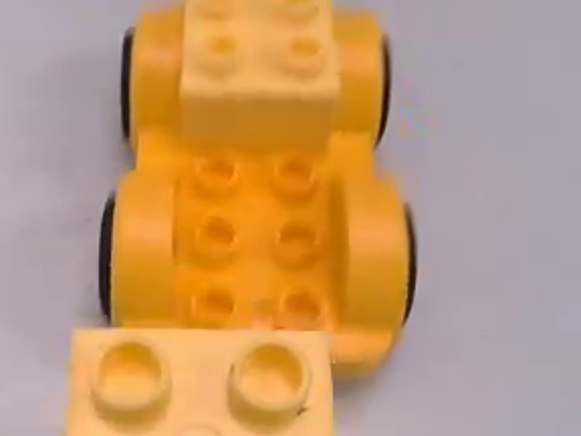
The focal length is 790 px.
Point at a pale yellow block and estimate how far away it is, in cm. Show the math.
Position in the image: (263, 57)
Edge pixels: (184, 60), (339, 60)
Size in the image = 339 - 184 = 155 px
True size ≈ 3.2 cm
Depth = focal length × true size / size in the image = 790 × 3.2 / 155 = 16.3 cm
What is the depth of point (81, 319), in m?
0.177
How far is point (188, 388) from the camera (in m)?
0.094
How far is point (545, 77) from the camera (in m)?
0.213
